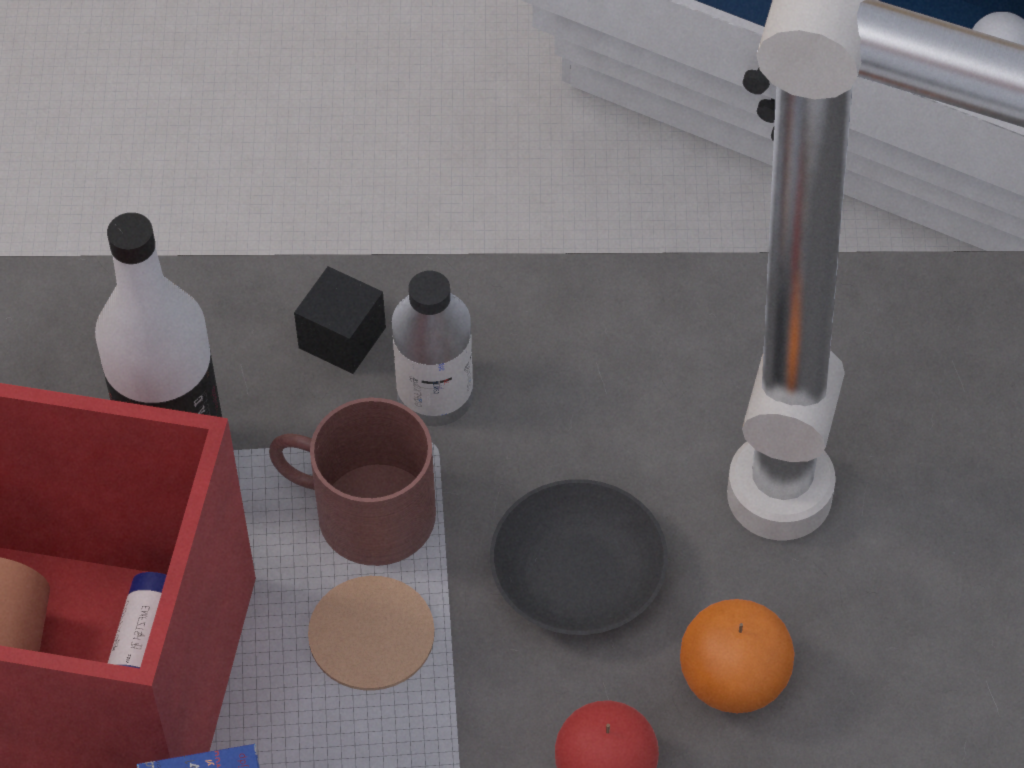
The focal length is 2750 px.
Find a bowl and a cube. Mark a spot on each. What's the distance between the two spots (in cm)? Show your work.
Bowl: pixel (578, 557), depth: about 201.0 cm
Cube: pixel (340, 319), depth: about 207.1 cm
Difference across the image: about 25.0 cm
Depth difference = 207.1 - 201.0 = 6.1 cm
Total distance = sqrt(difference across the image^2 + depth difference^2) = sqrt(25.0^2 + 6.1^2) = 25.7 cm
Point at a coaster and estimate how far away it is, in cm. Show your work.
Location: (371, 633)
Opposite edges: (308, 633), (433, 633)
Apparent size = 433 - 308 = 125 px
Real size: about 9.0 cm
Depth = focal length * real size / apparent size = 2750 * 9.0 / 125 = 198.0 cm
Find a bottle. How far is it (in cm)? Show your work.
Location: (433, 351)
Opposite edges: (394, 350), (471, 346)
Apparent size = sqrt((471 - 394)^2 + (350 - 346)^2) = 77 px
Real size: about 5.6 cm
Depth = focal length * real size / apparent size = 2750 * 5.6 / 77 = 200.0 cm
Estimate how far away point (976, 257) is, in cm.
215.8
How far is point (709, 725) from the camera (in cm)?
194.1
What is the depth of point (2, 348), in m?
2.12
